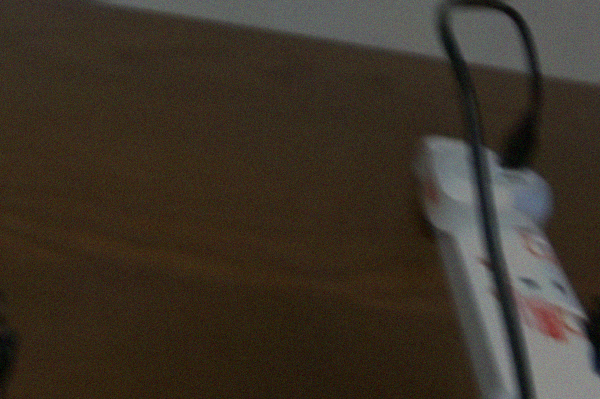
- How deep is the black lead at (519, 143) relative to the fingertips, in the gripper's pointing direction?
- Around 24.3 centimeters
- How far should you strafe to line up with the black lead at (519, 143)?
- 13.5 centimeters to the right
